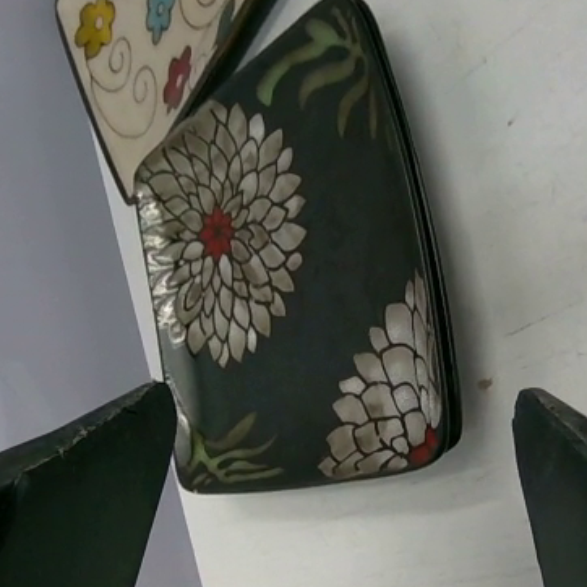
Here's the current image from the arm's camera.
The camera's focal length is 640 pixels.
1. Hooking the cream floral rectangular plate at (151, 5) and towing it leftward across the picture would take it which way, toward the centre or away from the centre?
Away from the centre.
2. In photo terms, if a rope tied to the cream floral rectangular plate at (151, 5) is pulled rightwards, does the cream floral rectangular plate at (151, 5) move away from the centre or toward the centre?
Toward the centre.
